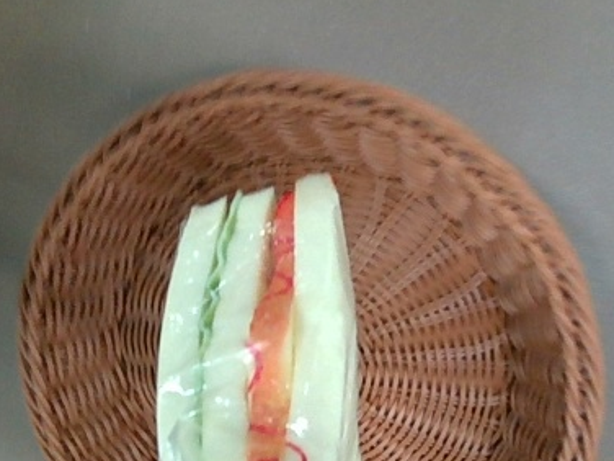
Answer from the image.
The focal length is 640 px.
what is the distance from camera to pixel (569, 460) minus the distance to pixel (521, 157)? Approximately -1.9 inches
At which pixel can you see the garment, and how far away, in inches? Not found
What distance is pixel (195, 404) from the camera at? Approximately 6.0 inches
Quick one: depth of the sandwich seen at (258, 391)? Approximately 5.9 inches
